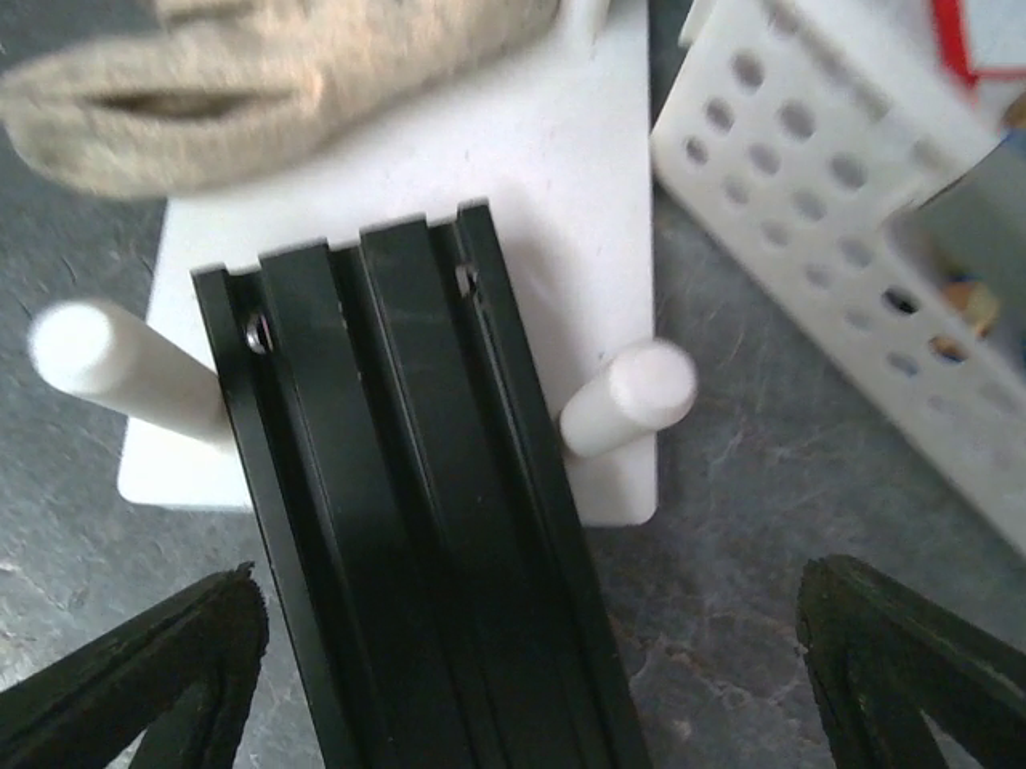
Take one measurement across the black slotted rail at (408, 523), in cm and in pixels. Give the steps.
True size ≈ 5.7 cm
Opposite edges: (270, 561), (566, 480)
Size in the image = √((566 - 270)² + (561 - 480)²) = 307 px
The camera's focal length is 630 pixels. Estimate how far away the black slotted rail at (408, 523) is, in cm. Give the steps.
Depth = focal length · true size / size in the image = 630 · 5.7 / 307 = 11.7 cm
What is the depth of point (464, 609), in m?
0.115
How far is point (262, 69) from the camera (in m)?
0.131
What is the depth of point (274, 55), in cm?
13.1
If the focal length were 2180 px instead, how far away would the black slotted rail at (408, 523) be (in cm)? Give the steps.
Depth = focal length · true size / size in the image = 2180 · 5.7 / 307 = 40.5 cm
